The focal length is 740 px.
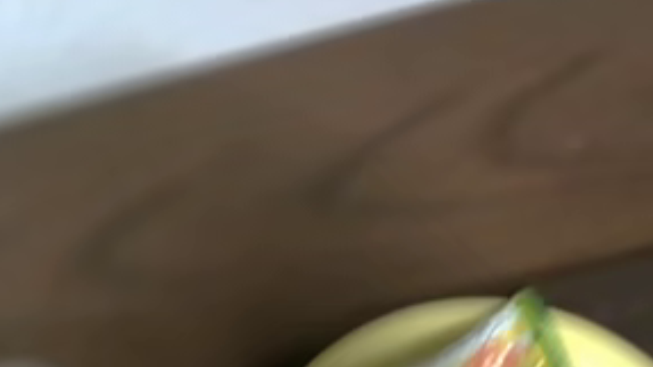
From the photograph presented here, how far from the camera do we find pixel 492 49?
41.4 centimetres

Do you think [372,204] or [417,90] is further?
[417,90]

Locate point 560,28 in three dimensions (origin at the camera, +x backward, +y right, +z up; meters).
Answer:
(-0.420, 0.132, 0.086)

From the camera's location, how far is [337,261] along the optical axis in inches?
13.42

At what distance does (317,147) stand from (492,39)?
4.72 inches

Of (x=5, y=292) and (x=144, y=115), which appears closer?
(x=5, y=292)

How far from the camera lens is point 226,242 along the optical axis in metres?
0.352

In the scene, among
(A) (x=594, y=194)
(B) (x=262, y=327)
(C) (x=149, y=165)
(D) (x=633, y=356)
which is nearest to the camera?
(D) (x=633, y=356)

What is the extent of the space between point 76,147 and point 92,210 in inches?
1.68

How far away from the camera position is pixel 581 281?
316mm

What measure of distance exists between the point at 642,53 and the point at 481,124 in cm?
10.4

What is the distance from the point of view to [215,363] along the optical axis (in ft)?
1.030

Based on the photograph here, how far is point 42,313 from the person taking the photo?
13.25 inches

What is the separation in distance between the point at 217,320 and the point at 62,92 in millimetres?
164

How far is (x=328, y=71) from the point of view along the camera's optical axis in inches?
16.21

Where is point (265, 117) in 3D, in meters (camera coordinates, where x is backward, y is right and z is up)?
(-0.396, -0.031, 0.034)

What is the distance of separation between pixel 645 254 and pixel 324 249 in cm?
14.6

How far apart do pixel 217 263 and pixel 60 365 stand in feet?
0.267

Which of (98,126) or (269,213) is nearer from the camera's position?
(269,213)

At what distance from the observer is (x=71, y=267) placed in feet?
1.149

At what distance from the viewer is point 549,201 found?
0.351 meters

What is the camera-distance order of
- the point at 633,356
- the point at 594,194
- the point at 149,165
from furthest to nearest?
the point at 149,165 → the point at 594,194 → the point at 633,356

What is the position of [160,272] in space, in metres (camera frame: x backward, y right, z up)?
(-0.345, -0.076, -0.042)
